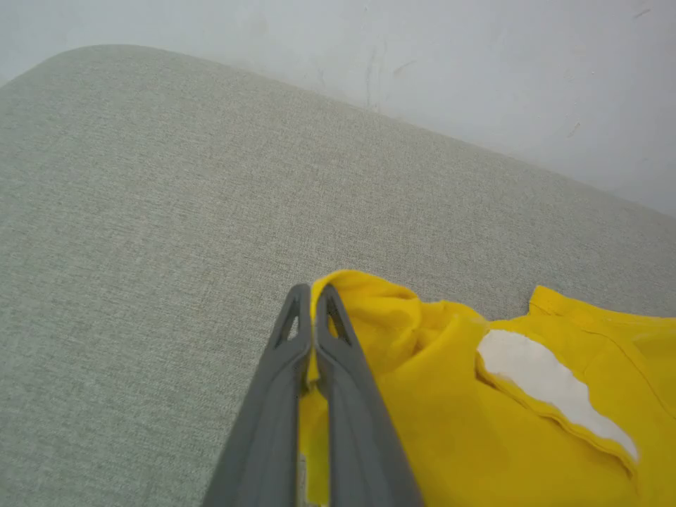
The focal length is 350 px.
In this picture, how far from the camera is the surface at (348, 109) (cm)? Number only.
32.9
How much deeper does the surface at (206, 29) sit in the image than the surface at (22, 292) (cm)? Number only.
26.2
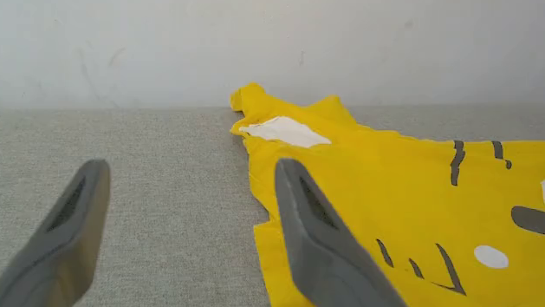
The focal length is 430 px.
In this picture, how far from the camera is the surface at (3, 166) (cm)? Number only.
29.5
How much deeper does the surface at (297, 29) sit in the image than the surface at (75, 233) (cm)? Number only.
42.1
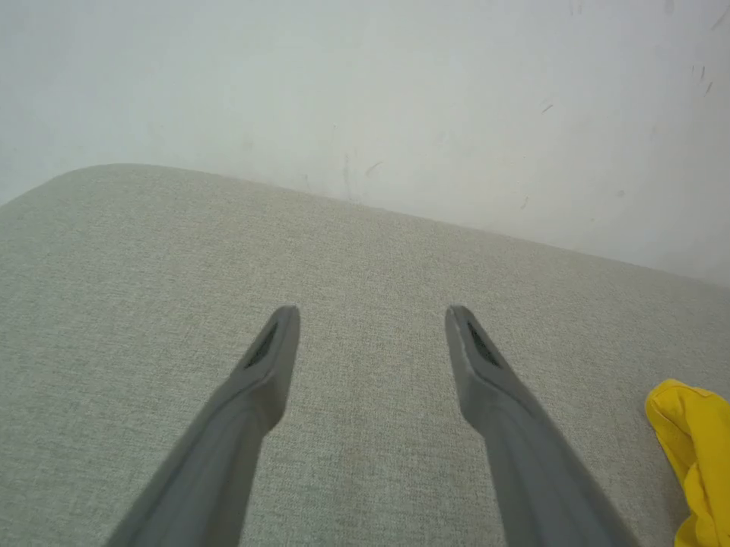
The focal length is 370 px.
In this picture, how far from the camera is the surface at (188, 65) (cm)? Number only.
47.4
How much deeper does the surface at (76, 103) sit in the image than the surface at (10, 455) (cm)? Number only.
34.9
